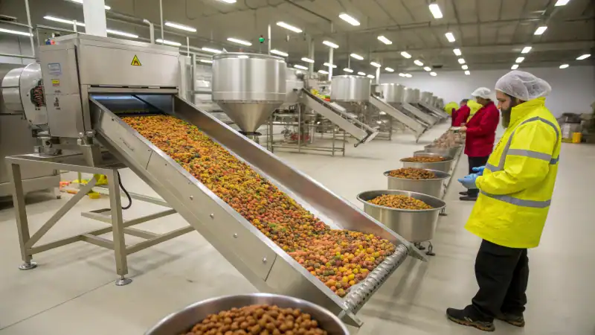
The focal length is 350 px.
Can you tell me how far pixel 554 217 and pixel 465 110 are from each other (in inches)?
122

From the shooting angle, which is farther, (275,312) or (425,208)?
(425,208)

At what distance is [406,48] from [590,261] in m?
15.2

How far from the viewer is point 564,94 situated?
21.7 meters

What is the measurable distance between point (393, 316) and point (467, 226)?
2.45ft

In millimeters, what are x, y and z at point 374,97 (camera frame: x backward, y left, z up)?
(-11086, -2461, 2247)

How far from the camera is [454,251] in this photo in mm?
3270

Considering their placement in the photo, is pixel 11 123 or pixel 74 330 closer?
pixel 74 330

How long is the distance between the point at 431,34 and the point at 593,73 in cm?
1456

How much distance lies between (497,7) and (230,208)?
431 inches

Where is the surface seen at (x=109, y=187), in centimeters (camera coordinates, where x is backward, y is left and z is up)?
(-244, 132, -14)

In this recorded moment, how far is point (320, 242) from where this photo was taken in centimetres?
213

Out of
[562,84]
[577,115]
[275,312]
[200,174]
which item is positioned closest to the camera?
[275,312]

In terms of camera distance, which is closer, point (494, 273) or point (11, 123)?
point (494, 273)

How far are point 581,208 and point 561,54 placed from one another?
1715cm

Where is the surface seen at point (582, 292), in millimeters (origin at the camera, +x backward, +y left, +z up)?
(-2555, -2101, -923)

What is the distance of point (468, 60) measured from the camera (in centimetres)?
2019

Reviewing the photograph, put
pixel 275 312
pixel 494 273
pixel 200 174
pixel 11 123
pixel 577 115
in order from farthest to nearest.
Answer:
pixel 577 115, pixel 11 123, pixel 200 174, pixel 494 273, pixel 275 312

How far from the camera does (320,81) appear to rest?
9.62 m

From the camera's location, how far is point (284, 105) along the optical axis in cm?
825

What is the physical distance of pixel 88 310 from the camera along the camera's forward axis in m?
2.26

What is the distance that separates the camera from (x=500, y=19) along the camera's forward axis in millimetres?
10859

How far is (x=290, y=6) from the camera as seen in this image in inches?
393
